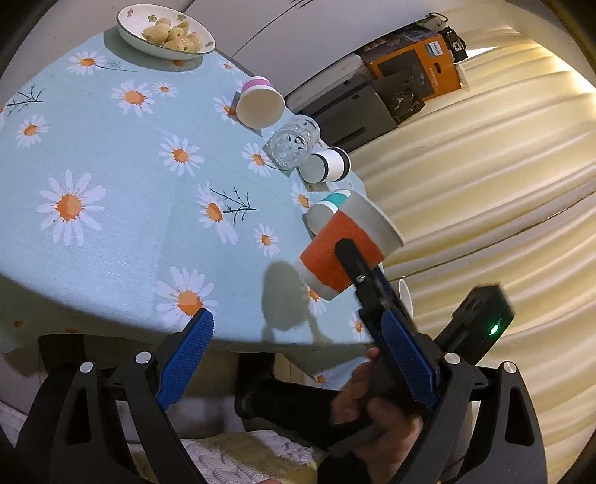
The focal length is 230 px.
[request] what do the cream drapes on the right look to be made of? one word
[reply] fabric
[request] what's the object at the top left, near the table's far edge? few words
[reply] bowl with round pale items
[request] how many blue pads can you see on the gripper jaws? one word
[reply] two
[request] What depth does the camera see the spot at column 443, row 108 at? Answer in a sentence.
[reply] The range from the camera to the spot at column 443, row 108 is 96.4 cm.
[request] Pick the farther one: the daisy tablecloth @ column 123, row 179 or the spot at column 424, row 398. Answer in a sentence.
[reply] Between the daisy tablecloth @ column 123, row 179 and the spot at column 424, row 398, the object deeper in the scene is the daisy tablecloth @ column 123, row 179.
